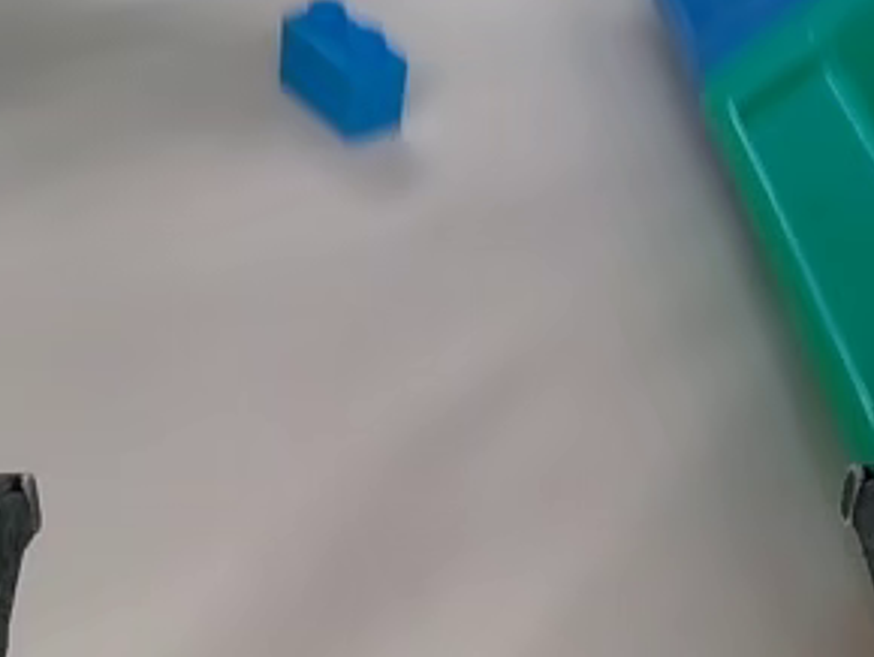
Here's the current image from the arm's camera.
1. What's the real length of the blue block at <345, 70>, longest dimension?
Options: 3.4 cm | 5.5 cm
3.4 cm
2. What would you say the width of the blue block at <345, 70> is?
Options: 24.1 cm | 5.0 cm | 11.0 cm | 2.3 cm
2.3 cm
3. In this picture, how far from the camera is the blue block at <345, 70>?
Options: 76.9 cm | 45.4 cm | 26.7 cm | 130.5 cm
26.7 cm
